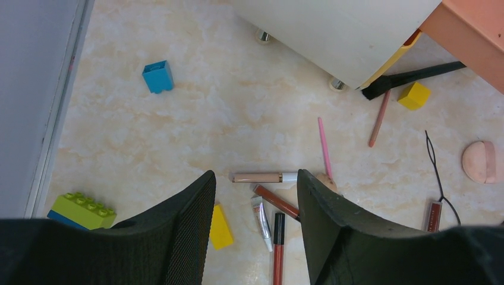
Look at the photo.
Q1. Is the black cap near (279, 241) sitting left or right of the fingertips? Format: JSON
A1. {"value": "right"}

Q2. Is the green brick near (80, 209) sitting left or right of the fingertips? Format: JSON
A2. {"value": "left"}

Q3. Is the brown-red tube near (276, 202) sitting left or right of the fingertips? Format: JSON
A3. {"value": "right"}

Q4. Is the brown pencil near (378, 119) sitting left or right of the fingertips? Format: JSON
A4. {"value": "right"}

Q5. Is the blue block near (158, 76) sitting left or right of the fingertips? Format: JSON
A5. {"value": "left"}

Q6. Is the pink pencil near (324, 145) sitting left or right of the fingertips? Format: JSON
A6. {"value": "right"}

